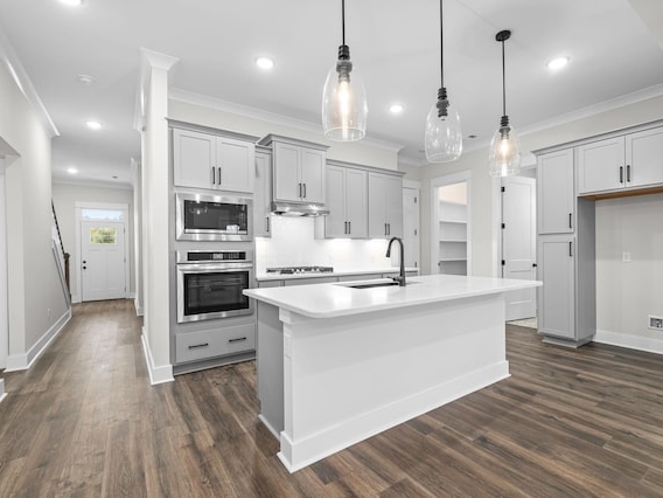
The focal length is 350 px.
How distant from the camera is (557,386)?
9.75 ft

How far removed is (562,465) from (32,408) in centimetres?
367

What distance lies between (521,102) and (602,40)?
4.19ft

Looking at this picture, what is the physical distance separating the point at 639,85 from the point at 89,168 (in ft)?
30.8

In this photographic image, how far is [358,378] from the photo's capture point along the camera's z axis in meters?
2.25

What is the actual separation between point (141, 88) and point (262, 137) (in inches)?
55.0

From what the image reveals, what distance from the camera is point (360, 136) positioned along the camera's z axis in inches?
80.6

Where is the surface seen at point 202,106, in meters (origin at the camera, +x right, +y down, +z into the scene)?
(-1.51, -1.67, 4.18)

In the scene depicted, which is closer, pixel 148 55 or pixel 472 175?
pixel 148 55

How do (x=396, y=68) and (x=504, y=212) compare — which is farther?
(x=504, y=212)

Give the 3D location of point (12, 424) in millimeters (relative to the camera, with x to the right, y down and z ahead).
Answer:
(-2207, 1217, 2500)

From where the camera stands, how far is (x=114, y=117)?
478 centimetres

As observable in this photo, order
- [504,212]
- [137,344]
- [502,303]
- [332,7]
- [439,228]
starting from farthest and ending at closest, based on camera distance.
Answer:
[439,228], [504,212], [137,344], [502,303], [332,7]

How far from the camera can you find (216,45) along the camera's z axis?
10.2 feet

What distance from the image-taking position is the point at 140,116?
4525 millimetres

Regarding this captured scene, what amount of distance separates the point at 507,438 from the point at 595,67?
355 cm

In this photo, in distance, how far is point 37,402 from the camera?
2868 millimetres

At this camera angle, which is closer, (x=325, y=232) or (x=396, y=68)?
(x=396, y=68)

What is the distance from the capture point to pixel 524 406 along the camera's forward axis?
8.60 feet

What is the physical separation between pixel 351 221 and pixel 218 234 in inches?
81.9

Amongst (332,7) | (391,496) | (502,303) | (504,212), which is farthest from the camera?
(504,212)

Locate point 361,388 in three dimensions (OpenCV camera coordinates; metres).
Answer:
(0.20, 0.90, 2.25)

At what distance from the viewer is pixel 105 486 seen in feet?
5.99
